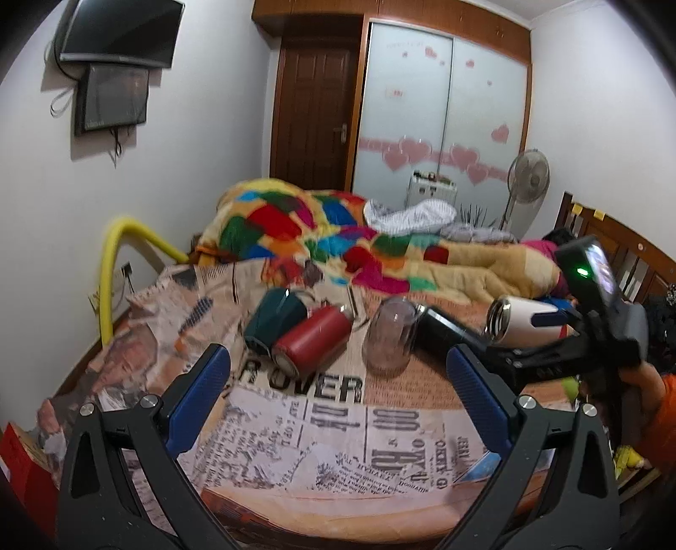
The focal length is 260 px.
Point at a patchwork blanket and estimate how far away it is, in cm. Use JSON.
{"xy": [264, 218], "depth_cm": 74.9}
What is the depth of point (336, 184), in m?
2.70
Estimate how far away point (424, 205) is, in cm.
108.8
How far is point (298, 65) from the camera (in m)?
2.09
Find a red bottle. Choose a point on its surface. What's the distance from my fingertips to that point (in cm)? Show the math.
Where the fingertips would meet: pixel (338, 340), depth ~ 13.1 cm
Red bottle: pixel (313, 340), depth ~ 31.5 cm
Ahead = object depth - fingertip depth = 31.5 - 13.1 = 18.4 cm
Right of the fingertips ~ -3.1 cm
Down from the fingertips ~ 5.0 cm
Straight-line distance = sqrt(ahead**2 + right**2 + down**2) = sqrt(18.4**2 + (-3.1)**2 + 5.0**2) = 19.3 cm
